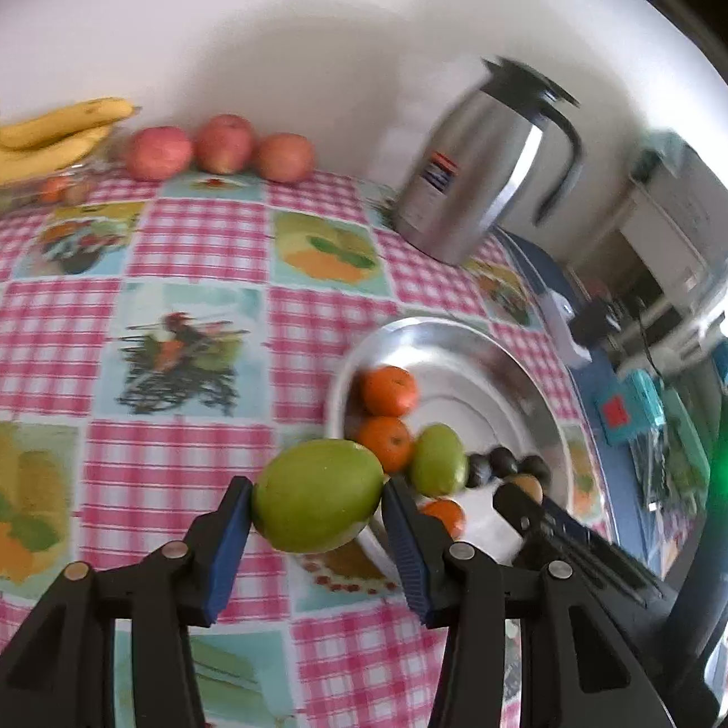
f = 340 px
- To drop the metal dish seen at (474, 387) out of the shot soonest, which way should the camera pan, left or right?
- Left
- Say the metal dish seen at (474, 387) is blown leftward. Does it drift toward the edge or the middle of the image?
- The middle
